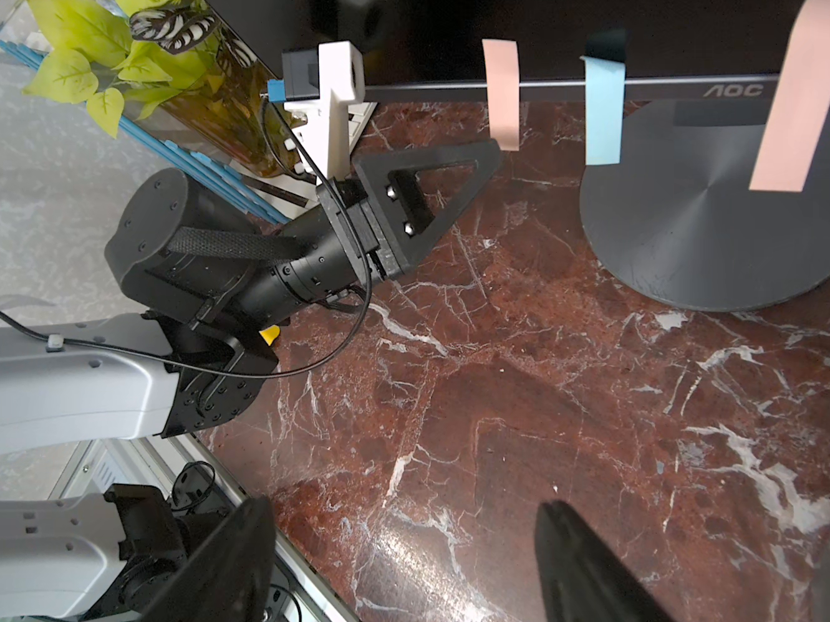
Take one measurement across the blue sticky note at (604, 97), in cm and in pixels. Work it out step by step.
Actual size ~ 5.9 cm
Edge pixels: (603, 60), (607, 164)
Size in the image = sqrt((607 - 603)**2 + (164 - 60)**2) = 104 px
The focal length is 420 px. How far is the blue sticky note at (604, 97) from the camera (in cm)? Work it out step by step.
Depth = focal length * actual size / size in the image = 420 * 5.9 / 104 = 23.8 cm
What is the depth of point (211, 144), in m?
0.54
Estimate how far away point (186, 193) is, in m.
0.23
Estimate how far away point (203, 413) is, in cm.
27.9
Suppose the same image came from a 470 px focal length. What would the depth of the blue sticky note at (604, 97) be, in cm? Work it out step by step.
Depth = focal length * actual size / size in the image = 470 * 5.9 / 104 = 26.7 cm
